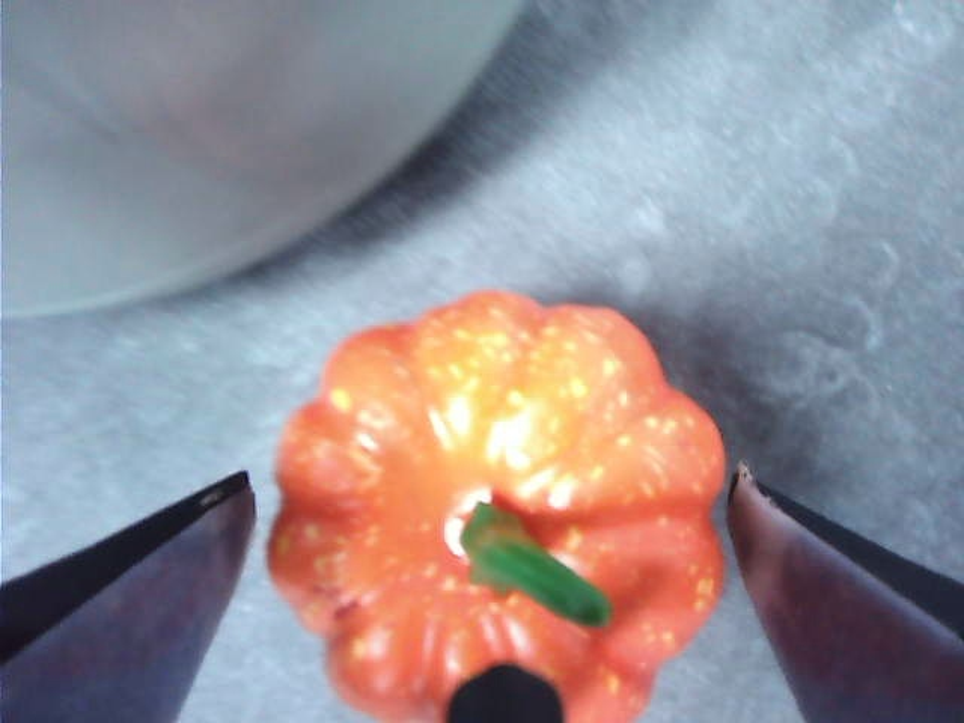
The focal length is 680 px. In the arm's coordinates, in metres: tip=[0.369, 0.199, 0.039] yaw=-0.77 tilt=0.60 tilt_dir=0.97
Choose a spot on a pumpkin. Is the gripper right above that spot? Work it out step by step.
Pumpkin: pixel (497, 452)
Where the gripper would land: (493, 490)
Gap right in the picture ~ 0.004 m
Gap up in the picture ~ 0.005 m
Picture right, in the arm's axes = (cos(yaw), sin(yaw)) = (cos(-0.77), sin(-0.77)) = (0.718, -0.696)
Picture up, in the arm's axes = (-sin(yaw), cos(yaw)) = (0.696, 0.718)
Move = gap right * picture right + gap up * picture up = 0.004 * (0.718, -0.696) + 0.005 * (0.696, 0.718) = (0.006, 0.001) m
Goal = tip + move = (0.369, 0.199) + (0.006, 0.001) = (0.375, 0.200) m
Length of the move = sqrt(0.006**2 + 0.001**2) = 0.006 m
Lined up (within 0.02 m)? 0.006 < 0.02, so yes
